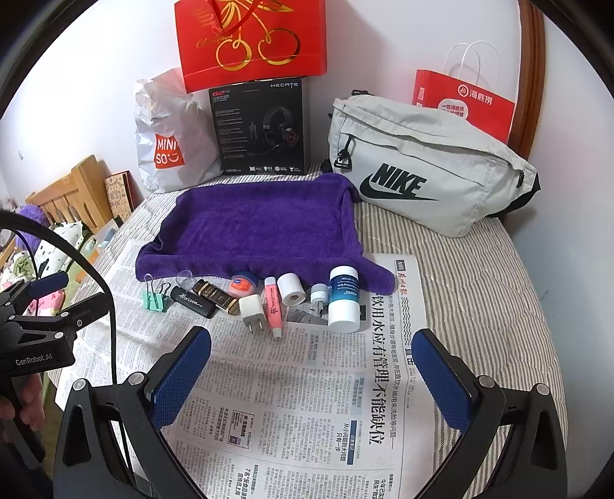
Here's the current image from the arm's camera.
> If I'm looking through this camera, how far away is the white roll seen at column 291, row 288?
28.2 cm
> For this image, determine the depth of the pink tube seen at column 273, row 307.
28.1 cm
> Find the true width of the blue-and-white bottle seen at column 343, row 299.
3.5 cm
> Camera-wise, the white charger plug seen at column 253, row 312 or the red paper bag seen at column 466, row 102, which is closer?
the white charger plug
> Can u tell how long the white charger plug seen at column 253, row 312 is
4.7 cm
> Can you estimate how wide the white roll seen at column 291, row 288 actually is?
2.9 cm
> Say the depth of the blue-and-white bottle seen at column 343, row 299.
26.0 cm
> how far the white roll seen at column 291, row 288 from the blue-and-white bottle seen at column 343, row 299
6.4 cm
